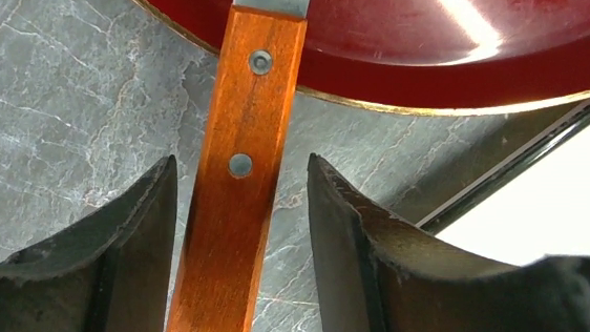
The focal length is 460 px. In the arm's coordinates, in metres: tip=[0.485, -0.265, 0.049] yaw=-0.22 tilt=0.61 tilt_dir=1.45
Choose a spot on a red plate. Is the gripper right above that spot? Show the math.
Red plate: pixel (500, 2)
Where the gripper would land: (243, 166)
Offset right in the picture ≈ 0.087 m
Offset up in the picture ≈ 0.051 m
Picture right, in the arm's axes = (cos(yaw), sin(yaw)) = (cos(-0.22), sin(-0.22)) = (0.976, -0.218)
Picture up, in the arm's axes = (-sin(yaw), cos(yaw)) = (0.218, 0.976)
Move = offset right × picture right + offset up × picture up = 0.087 × (0.976, -0.218) + 0.051 × (0.218, 0.976) = (0.096, 0.031) m
Target = tip + move = (0.485, -0.265) + (0.096, 0.031) = (0.581, -0.234) m
Length of the move = √(0.096² + 0.031²) = 0.101 m
Lined up (within 0.02 m)? 0.101 ≥ 0.02, so no
